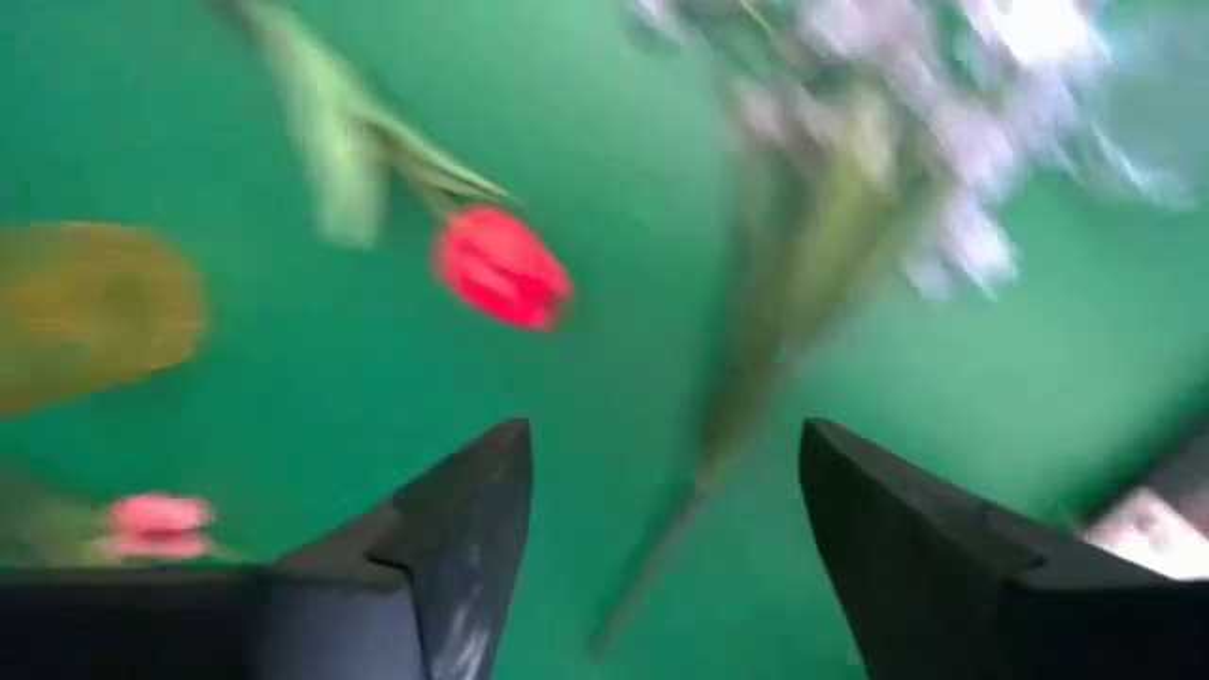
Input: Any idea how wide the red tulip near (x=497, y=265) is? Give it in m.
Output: approximately 0.034m
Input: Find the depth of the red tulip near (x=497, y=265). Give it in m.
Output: approximately 0.214m
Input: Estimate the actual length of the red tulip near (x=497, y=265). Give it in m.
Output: approximately 0.053m
